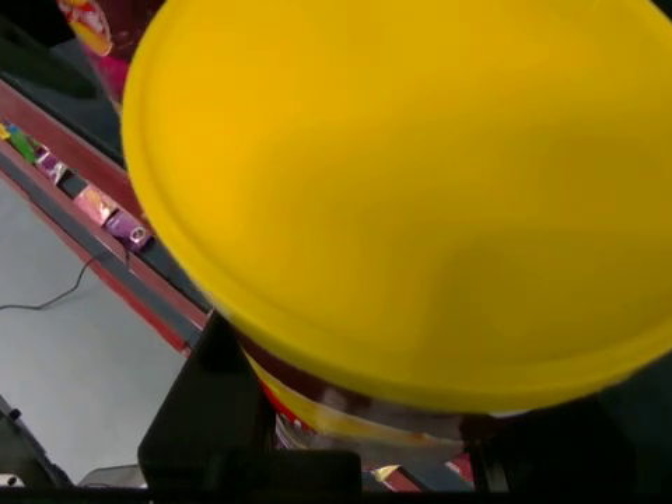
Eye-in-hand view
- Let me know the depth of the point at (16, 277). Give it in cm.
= 141
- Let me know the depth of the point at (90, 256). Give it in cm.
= 135
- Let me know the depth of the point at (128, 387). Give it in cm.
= 123
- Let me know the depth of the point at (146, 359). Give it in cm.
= 125
